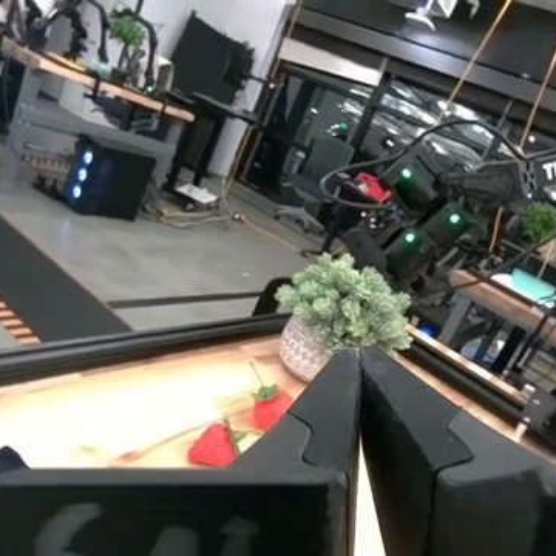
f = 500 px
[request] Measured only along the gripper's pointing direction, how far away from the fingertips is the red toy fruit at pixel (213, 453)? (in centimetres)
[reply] 20.4
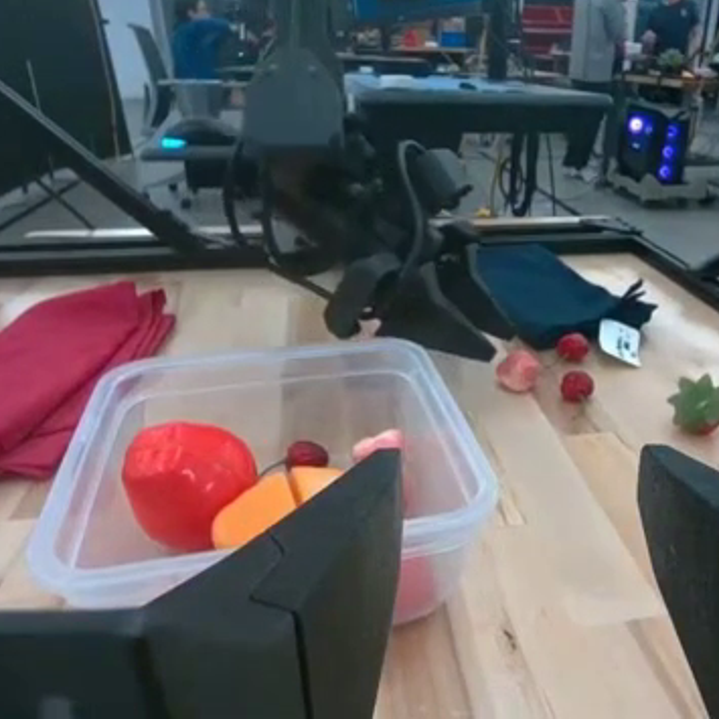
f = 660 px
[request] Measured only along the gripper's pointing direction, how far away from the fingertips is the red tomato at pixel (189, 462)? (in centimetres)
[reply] 16.5
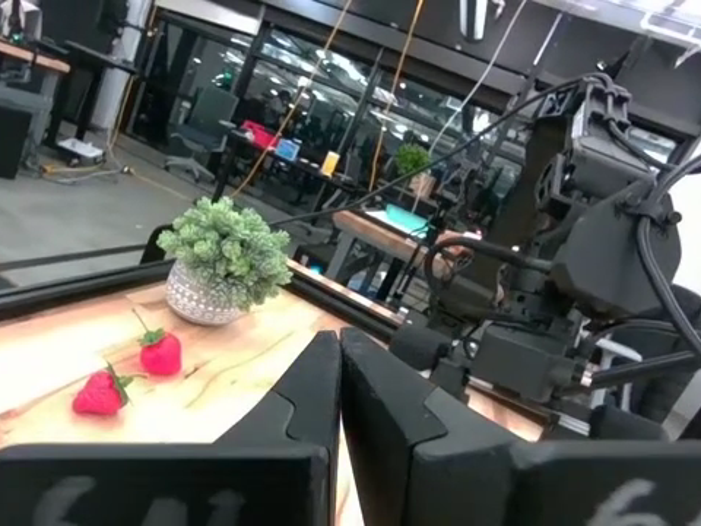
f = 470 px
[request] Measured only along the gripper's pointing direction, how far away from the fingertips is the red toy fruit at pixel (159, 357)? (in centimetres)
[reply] 27.5
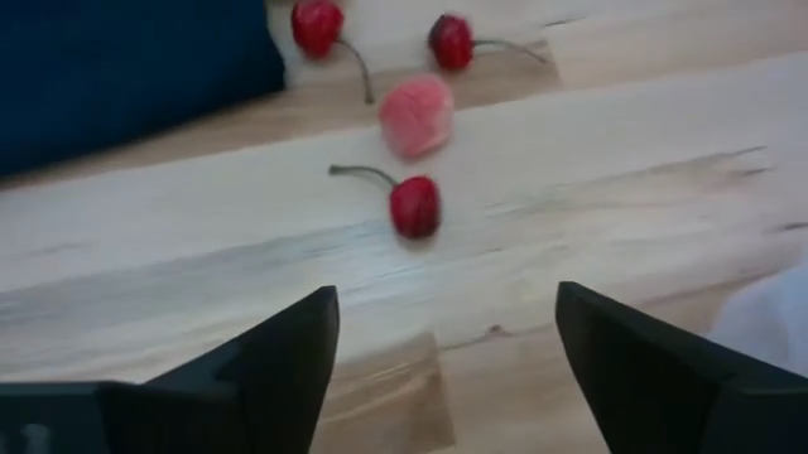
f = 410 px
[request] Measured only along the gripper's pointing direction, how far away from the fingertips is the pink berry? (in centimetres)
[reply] 6.6
